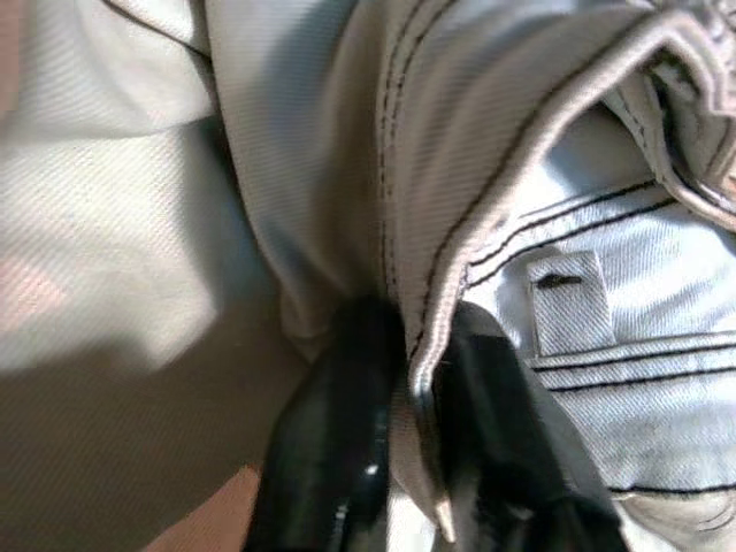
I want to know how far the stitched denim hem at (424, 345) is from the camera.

roughly 6.8 centimeters

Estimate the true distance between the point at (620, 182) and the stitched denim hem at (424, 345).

roughly 6.0 centimeters

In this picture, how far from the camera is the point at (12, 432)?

roughly 7.1 centimeters

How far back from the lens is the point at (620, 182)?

roughly 9.7 centimeters

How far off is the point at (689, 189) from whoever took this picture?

roughly 9.2 centimeters

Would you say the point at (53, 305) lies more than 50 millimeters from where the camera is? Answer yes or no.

yes

